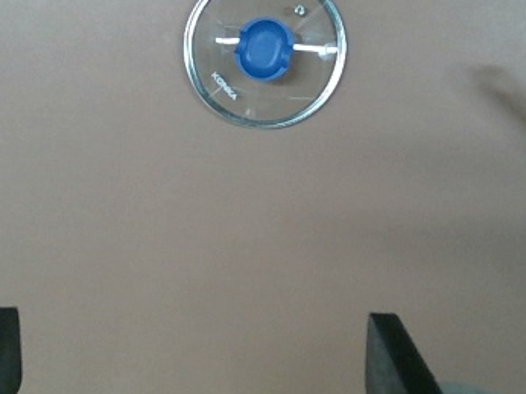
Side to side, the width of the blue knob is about 53 millimeters.
